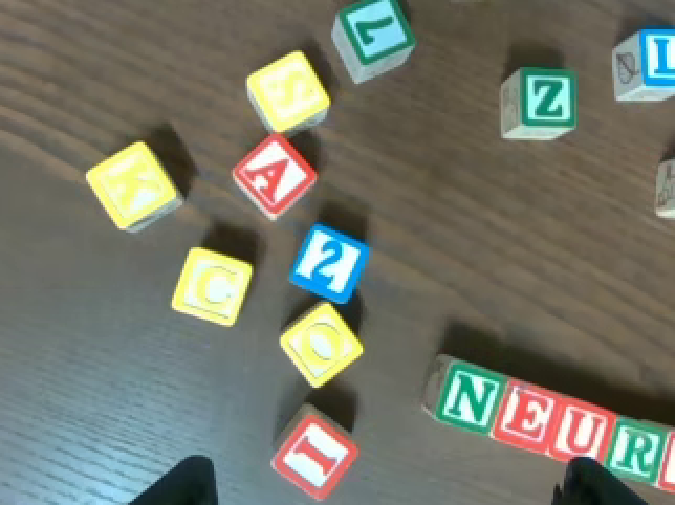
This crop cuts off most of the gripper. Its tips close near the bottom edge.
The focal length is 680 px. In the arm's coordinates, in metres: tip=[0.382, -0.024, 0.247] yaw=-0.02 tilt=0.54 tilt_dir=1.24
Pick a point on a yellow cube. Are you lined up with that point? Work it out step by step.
Yellow cube: pixel (319, 342)
Spot straight below the gripper: (289, 356)
Error right in the image ≈ 0.014 m
Error up in the image ≈ 0.006 m
Image right, in the arm's axes = (cos(yaw), sin(yaw)) = (cos(-0.02), sin(-0.02)) = (1.000, -0.020)
Image up, in the arm's axes = (-sin(yaw), cos(yaw)) = (0.020, 1.000)
Move = error right · image right + error up · image up = 0.014 · (1.000, -0.020) + 0.006 · (0.020, 1.000) = (0.014, 0.006) m
New position = tip + move = (0.382, -0.024) + (0.014, 0.006) = (0.396, -0.018) m
Length of the move = √(0.014² + 0.006²) = 0.015 m
Lined up (within 0.02 m)? 0.015 < 0.02, so yes
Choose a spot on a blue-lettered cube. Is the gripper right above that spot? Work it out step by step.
Blue-lettered cube: pixel (655, 66)
Spot straight below the gripper: (289, 356)
Error right in the image ≈ 0.183 m
Error up in the image ≈ 0.149 m
Image right, in the arm's axes = (cos(yaw), sin(yaw)) = (cos(-0.02), sin(-0.02)) = (1.000, -0.020)
Image up, in the arm's axes = (-sin(yaw), cos(yaw)) = (0.020, 1.000)
Move = error right · image right + error up · image up = 0.183 · (1.000, -0.020) + 0.149 · (0.020, 1.000) = (0.186, 0.145) m
New position = tip + move = (0.382, -0.024) + (0.186, 0.145) = (0.568, 0.121) m
Length of the move = √(0.186² + 0.145²) = 0.236 m
Lined up (within 0.02 m)? 0.236 ≥ 0.02, so no
